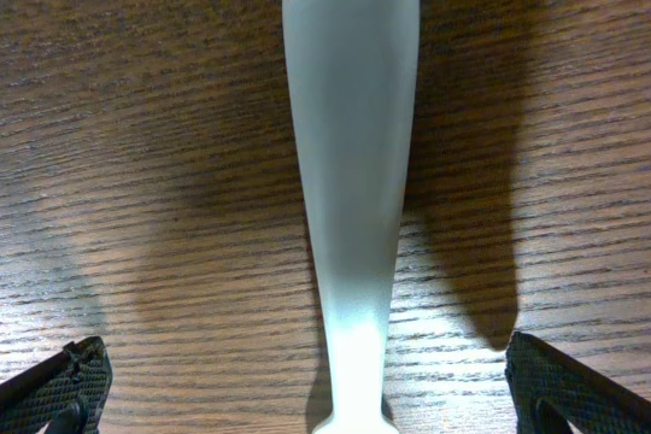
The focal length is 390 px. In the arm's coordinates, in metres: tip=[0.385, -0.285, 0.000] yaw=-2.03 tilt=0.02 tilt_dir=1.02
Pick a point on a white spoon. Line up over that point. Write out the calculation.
White spoon: pixel (351, 36)
Going straight down, the gripper lands at: (297, 337)
Gap right in the image ≈ 0.008 m
Gap up in the image ≈ 0.071 m
Image right, in the arm's axes = (cos(yaw), sin(yaw)) = (cos(-2.03), sin(-2.03)) = (-0.443, -0.896)
Image up, in the arm's axes = (-sin(yaw), cos(yaw)) = (0.896, -0.443)
Move = gap right · image right + gap up · image up = 0.008 · (-0.443, -0.896) + 0.071 · (0.896, -0.443) = (0.060, -0.039) m
Target = tip + move = (0.385, -0.285) + (0.060, -0.039) = (0.445, -0.324) m
Distance to move = √(0.060² + (-0.039)²) = 0.072 m
Already lined up (within 0.02 m)? 0.072 ≥ 0.02, so no
